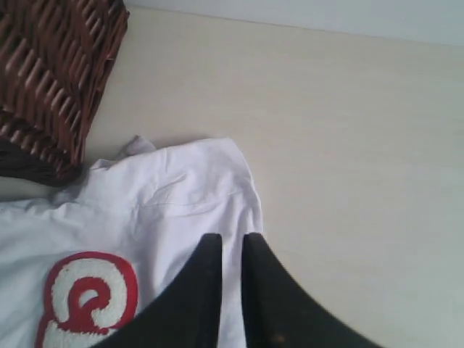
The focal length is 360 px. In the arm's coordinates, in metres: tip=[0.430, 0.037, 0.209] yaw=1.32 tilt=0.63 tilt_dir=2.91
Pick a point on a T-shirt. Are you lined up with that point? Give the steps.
T-shirt: pixel (89, 254)
Where the gripper would land if it went straight down: (230, 259)
Error right in the image ≈ -0.132 m
Error up in the image ≈ 0.003 m
Image right, in the arm's axes = (cos(yaw), sin(yaw)) = (cos(1.32), sin(1.32)) = (0.248, 0.969)
Image up, in the arm's axes = (-sin(yaw), cos(yaw)) = (-0.969, 0.248)
Move = error right · image right + error up · image up = -0.132 · (0.248, 0.969) + 0.003 · (-0.969, 0.248) = (-0.036, -0.127) m
Target = tip + move = (0.430, 0.037) + (-0.036, -0.127) = (0.394, -0.090) m
Length of the move = √((-0.036)² + (-0.127)²) = 0.132 m
Lined up (within 0.02 m)? 0.132 ≥ 0.02, so no
